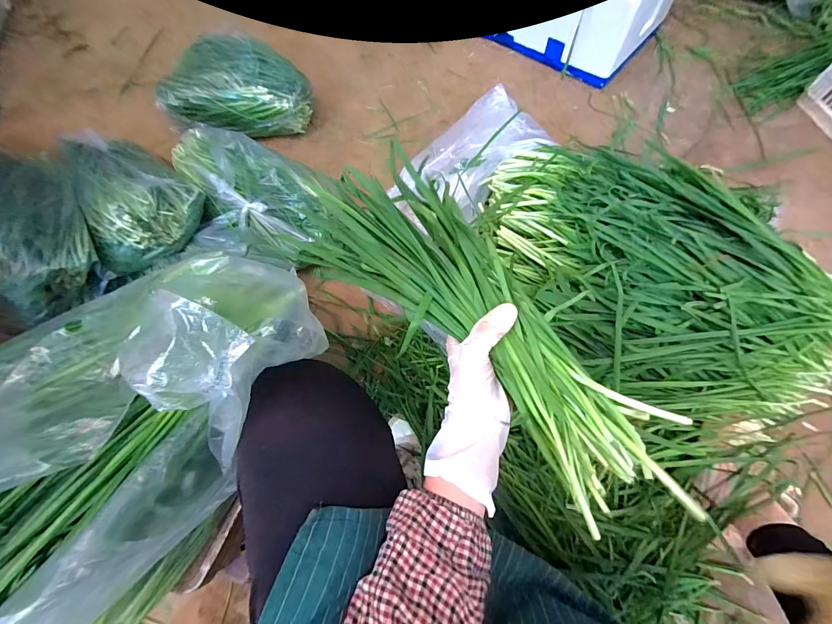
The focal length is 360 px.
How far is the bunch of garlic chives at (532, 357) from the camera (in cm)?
34.4
